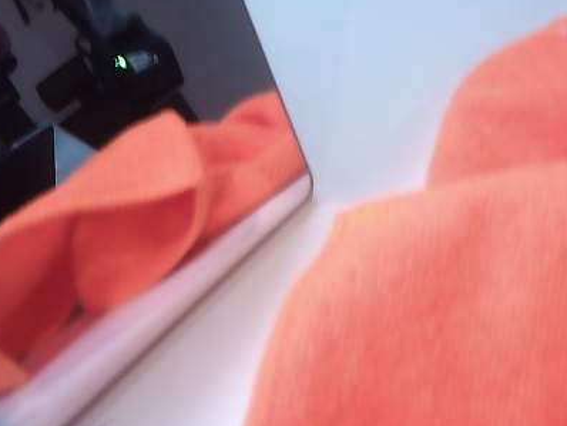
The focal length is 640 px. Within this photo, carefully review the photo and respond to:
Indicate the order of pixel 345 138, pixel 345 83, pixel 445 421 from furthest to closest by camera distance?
1. pixel 345 83
2. pixel 345 138
3. pixel 445 421

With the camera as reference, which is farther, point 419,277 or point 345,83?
point 345,83

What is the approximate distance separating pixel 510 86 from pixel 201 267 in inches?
5.43

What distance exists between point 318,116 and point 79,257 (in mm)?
115

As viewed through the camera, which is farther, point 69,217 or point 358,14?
point 358,14

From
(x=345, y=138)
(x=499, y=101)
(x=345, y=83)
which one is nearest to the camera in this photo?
(x=499, y=101)

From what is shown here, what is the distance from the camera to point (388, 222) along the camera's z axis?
0.16 metres

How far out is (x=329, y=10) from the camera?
0.33m

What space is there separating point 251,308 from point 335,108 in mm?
107

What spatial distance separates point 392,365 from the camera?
13.9 centimetres

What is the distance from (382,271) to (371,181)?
10.1 cm

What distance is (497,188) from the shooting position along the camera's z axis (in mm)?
165

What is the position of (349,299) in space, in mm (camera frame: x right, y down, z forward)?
(15, 19, 144)

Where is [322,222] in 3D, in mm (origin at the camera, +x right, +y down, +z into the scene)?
(14, 4, 235)

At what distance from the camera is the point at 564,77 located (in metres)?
0.26

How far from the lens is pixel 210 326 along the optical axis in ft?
0.69

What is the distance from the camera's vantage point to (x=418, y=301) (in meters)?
0.15

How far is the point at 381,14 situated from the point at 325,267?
0.690ft

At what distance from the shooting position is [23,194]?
2.537ft

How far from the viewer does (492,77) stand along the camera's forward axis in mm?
257

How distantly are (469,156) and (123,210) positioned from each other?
13.0cm

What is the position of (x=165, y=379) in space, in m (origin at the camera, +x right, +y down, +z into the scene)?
(-0.036, 0.051, 0.198)

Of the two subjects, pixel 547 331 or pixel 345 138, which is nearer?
pixel 547 331
